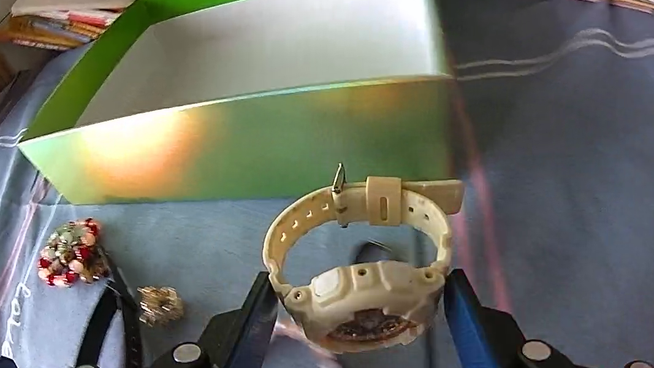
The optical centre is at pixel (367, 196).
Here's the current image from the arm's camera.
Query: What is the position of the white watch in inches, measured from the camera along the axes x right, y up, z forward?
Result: (0.2, -1.3, 3.9)
